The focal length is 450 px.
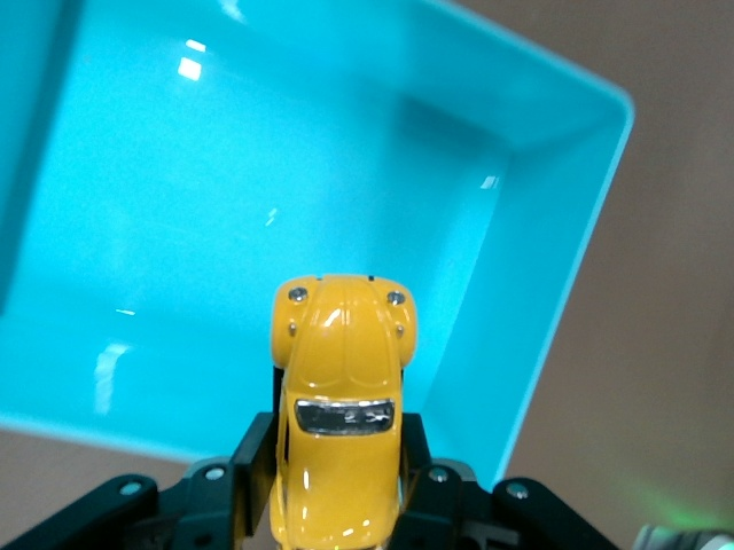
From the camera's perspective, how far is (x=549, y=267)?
0.841ft

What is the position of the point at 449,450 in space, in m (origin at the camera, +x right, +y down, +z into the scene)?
(0.052, 0.114, 0.289)

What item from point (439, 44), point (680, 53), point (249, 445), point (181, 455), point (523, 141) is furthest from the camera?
point (680, 53)

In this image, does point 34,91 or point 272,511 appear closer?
point 272,511

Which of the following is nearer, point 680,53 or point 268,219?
point 268,219

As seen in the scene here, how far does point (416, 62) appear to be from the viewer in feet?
0.85

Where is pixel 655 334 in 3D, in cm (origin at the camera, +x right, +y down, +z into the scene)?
(24.4, 4.9, 37.5)

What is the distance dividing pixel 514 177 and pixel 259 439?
259 mm

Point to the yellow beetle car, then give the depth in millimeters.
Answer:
(341,402), 133 millimeters

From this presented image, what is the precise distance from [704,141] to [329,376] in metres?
0.39

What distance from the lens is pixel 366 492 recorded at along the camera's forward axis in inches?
5.22

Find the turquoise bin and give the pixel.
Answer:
[539, 287]

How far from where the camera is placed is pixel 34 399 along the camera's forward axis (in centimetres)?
20.5

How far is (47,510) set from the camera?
29.0 cm

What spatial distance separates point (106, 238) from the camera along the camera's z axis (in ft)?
0.90

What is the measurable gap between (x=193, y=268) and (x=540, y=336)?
8.57 inches

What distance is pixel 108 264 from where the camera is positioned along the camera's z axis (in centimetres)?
27.7

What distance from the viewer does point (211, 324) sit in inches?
11.63

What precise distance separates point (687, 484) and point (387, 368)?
42.7 cm
